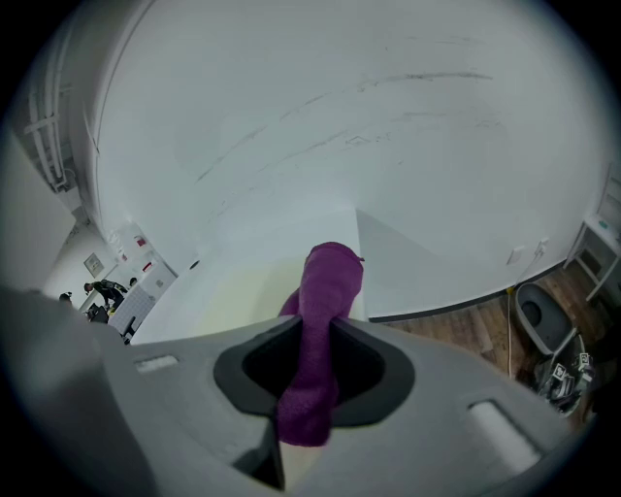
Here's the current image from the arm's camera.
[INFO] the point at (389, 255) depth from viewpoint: 51.4 cm
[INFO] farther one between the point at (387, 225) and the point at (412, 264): The point at (412, 264)
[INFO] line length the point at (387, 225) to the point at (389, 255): 13.1 cm
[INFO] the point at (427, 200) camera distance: 36.7 cm
